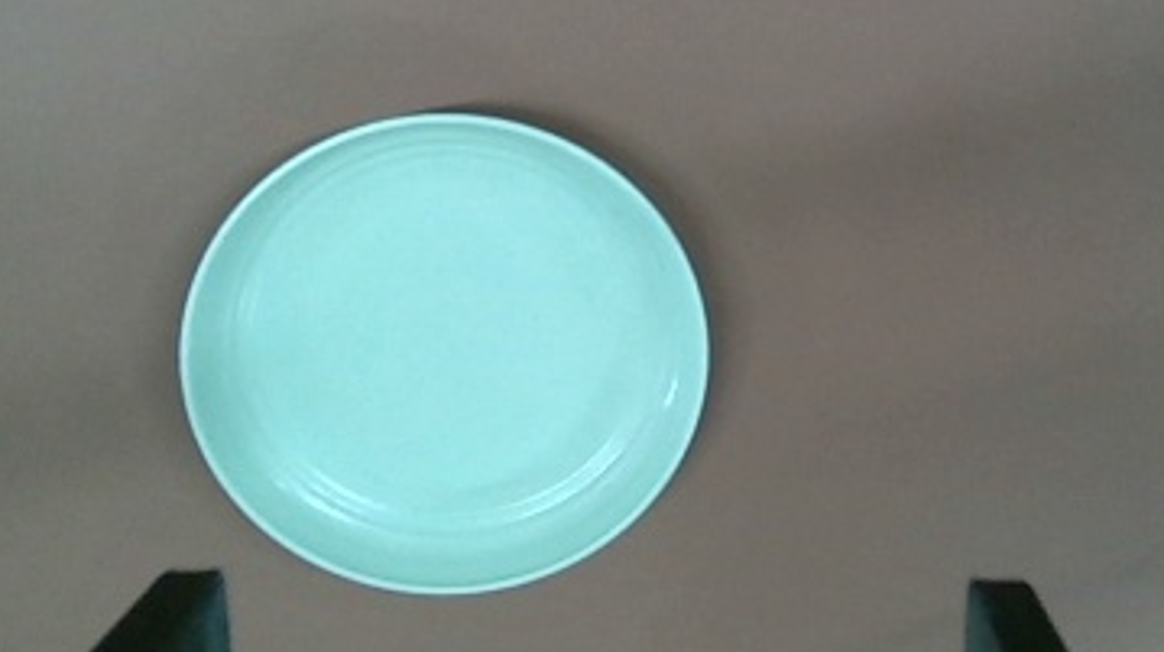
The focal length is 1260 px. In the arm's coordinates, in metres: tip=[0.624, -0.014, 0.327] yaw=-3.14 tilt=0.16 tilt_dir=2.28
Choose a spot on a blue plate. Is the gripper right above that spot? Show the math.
Blue plate: pixel (442, 338)
Spot straight below the gripper: (568, 110)
Gap right in the picture ≈ -0.052 m
Gap up in the picture ≈ -0.091 m
Picture right, in the arm's axes = (cos(yaw), sin(yaw)) = (cos(-3.14), sin(-3.14)) = (-1.000, -0.002)
Picture up, in the arm's axes = (-sin(yaw), cos(yaw)) = (0.002, -1.000)
Move = gap right × picture right + gap up × picture up = -0.052 × (-1.000, -0.002) + (-0.091) × (0.002, -1.000) = (0.052, 0.091) m
Target = tip + move = (0.624, -0.014) + (0.052, 0.091) = (0.676, 0.077) m
Distance to move = √(0.052² + 0.091²) = 0.105 m
Lined up (within 0.02 m)? 0.105 ≥ 0.02, so no
